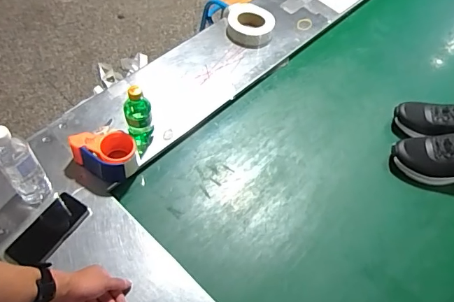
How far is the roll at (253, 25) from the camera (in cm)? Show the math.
Edge pixels: (226, 25), (275, 25)
Real size ≈ 14.7 cm
Size in pixels = 275 - 226 = 49 px
Focal length ≈ 410 px
Depth = focal length · real size / size in pixels = 410 · 14.7 / 49 = 123.0 cm
